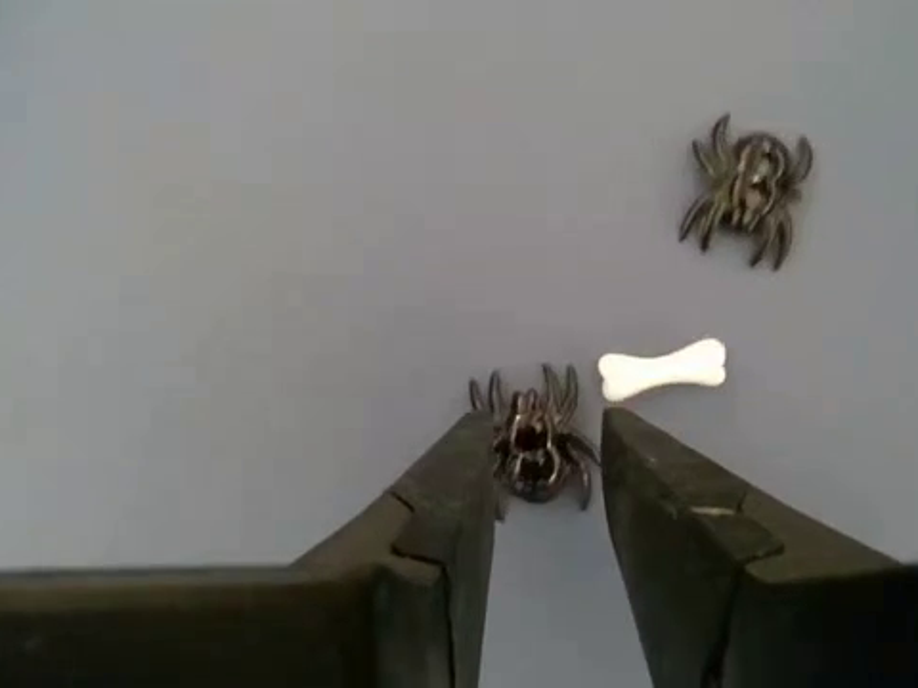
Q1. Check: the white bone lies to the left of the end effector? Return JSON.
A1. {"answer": false}

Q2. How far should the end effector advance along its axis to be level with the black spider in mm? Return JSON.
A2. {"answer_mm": 15}

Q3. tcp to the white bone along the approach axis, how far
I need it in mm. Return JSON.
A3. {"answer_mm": 21}

